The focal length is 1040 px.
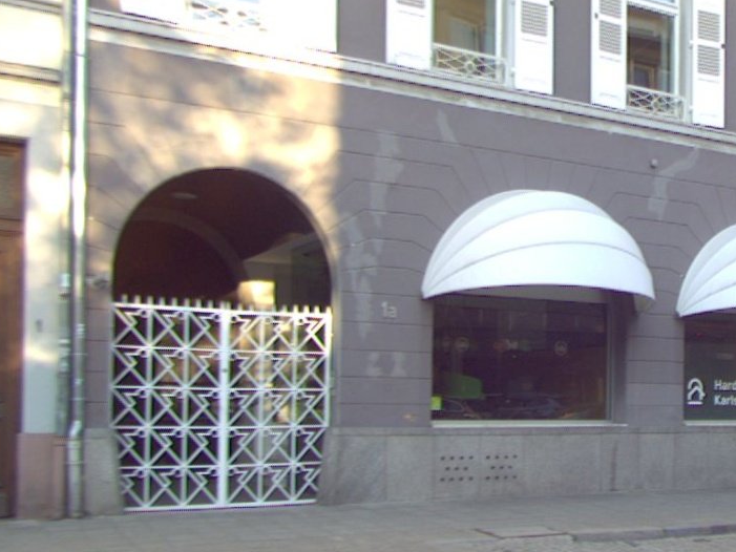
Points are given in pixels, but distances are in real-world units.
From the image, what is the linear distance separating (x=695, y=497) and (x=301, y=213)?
19.5 ft

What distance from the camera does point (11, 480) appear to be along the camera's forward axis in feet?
36.7

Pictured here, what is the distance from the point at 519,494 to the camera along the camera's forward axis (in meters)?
12.7

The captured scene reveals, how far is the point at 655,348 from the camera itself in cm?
1398

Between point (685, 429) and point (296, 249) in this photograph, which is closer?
point (685, 429)

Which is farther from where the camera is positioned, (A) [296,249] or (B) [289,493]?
(A) [296,249]

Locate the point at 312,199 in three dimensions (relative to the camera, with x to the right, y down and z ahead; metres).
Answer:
(-0.57, -0.82, 12.38)

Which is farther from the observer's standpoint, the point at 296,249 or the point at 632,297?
the point at 296,249

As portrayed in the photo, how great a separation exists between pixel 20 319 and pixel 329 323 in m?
3.23

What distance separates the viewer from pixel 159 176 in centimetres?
1177

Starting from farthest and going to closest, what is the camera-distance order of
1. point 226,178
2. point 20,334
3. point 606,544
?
point 226,178 > point 20,334 > point 606,544

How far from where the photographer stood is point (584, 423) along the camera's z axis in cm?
1346

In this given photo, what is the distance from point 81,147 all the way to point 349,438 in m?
4.06

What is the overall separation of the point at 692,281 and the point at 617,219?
5.54ft

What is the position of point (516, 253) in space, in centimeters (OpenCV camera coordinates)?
(174, -26, 1208)

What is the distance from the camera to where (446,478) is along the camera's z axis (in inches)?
496

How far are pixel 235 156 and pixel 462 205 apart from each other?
9.12 feet

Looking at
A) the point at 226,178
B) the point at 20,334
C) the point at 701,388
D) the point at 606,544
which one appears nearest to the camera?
the point at 606,544

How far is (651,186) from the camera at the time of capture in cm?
1416

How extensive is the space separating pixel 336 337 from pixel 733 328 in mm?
9552

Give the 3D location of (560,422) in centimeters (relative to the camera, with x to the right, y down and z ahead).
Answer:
(251, 183, 1332)

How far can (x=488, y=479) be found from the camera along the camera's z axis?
42.0ft

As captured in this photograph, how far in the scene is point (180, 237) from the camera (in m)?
16.1
